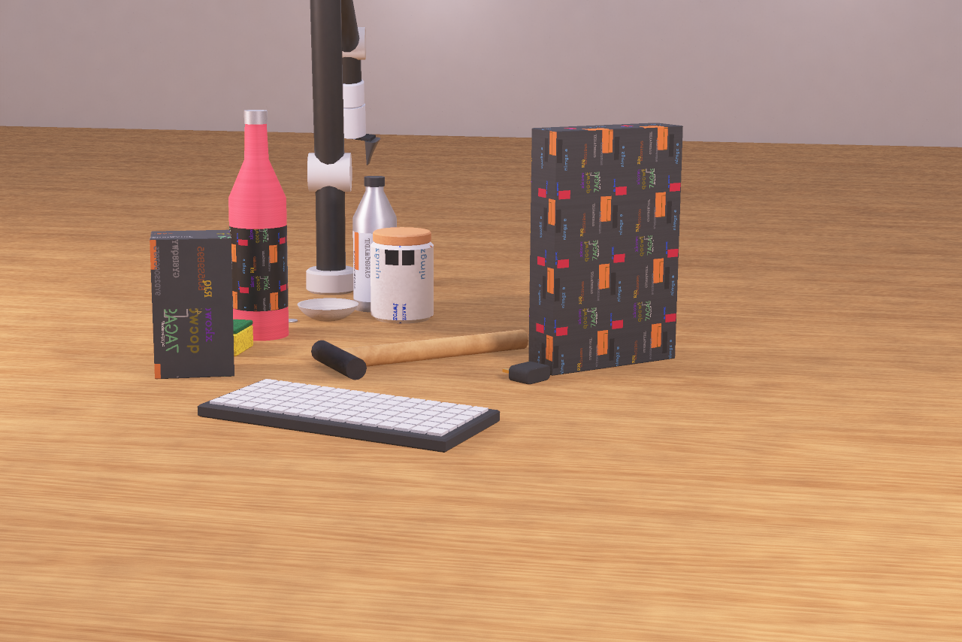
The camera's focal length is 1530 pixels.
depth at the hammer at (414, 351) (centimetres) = 191
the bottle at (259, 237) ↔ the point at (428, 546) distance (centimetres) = 83
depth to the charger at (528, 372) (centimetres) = 181
